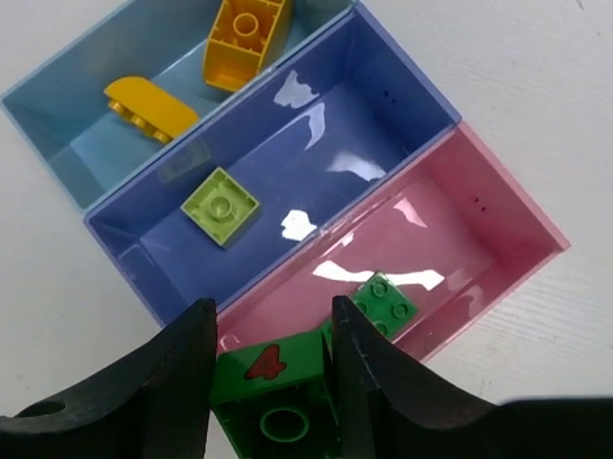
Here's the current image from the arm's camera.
- I want the depth gap: how far behind the dark green lego at [280, 409] is the lime lego at [222, 205]?
- Measured from the camera, the lime lego at [222, 205] sits behind the dark green lego at [280, 409] by 16.4cm.
- Depth reading at the surface at [355, 106]?
- The range from the camera to the surface at [355, 106] is 31.3cm.
- Let me know the depth of the surface at [218, 191].
- The range from the camera to the surface at [218, 191] is 29.7cm.
- What is the distance between the surface at [355, 106] and the lime lego at [222, 205], measured point to point?
- As the crow flies, the surface at [355, 106] to the lime lego at [222, 205] is 10.0cm.
